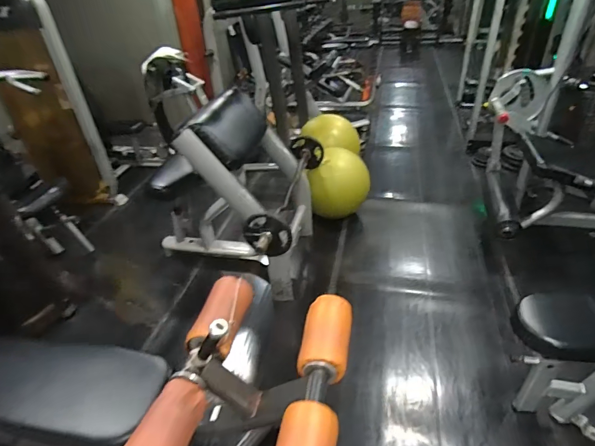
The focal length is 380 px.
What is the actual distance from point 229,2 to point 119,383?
2136 mm

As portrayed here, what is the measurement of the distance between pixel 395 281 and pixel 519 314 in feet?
3.155

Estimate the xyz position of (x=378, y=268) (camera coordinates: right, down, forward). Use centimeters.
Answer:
(50.9, 28.7, 232.9)

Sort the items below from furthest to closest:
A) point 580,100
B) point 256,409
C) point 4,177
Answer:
point 580,100, point 4,177, point 256,409

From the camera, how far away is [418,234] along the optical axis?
7.663 ft

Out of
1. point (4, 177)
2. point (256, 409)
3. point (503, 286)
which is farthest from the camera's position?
point (503, 286)

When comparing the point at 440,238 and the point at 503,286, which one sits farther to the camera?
the point at 440,238

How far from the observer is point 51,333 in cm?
183.7

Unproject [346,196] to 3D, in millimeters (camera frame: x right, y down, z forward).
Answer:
(319, -166, 2455)

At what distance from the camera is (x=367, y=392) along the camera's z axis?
159.7cm

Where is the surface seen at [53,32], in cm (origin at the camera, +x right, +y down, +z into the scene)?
(-140.7, -109.3, 227.5)

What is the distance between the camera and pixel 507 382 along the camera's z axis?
1.512 metres

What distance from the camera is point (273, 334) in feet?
6.774

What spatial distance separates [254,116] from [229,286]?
3.605 feet

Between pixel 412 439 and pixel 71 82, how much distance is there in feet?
8.930

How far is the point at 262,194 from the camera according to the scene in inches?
110.77

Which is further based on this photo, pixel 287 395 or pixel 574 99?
pixel 574 99

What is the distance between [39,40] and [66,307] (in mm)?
1534

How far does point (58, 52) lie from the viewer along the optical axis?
91.34 inches

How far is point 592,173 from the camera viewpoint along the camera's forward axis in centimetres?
219.8

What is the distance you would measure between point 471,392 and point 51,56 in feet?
9.396

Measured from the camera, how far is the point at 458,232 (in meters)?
2.288

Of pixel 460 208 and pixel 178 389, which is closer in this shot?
pixel 178 389
